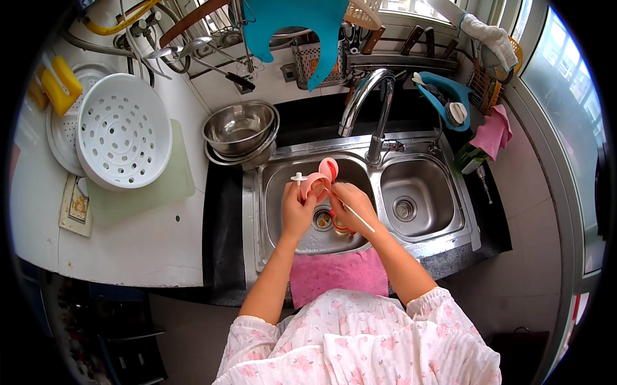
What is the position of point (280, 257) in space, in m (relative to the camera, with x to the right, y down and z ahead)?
(-0.058, 0.123, 0.355)

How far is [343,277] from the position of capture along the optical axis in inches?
20.11

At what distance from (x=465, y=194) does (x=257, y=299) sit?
73.2 centimetres

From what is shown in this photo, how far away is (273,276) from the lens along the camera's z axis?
342mm

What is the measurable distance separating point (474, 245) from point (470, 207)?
0.137m

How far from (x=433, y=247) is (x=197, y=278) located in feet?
2.330

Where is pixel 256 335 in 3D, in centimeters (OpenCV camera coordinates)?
(-9.5, 24.7, 26.3)

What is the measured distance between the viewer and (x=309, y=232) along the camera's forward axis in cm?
75.8

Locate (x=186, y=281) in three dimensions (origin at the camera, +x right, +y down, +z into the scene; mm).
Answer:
(-334, 238, 408)

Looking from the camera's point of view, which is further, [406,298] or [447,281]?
[447,281]

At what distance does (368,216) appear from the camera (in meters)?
0.360

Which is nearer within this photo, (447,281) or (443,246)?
(443,246)

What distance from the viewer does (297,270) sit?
0.530m

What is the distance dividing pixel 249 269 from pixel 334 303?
0.973 feet

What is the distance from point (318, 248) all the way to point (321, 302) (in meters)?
0.381

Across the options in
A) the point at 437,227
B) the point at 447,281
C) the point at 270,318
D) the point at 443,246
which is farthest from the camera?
the point at 447,281

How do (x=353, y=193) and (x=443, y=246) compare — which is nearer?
(x=353, y=193)

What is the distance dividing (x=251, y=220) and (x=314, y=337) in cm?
42.6

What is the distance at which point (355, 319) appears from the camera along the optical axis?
27.2 centimetres

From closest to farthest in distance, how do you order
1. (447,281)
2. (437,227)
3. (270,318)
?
(270,318), (437,227), (447,281)

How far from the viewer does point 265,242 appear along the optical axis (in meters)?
0.578

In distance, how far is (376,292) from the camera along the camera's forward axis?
0.484 metres

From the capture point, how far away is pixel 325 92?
0.676m
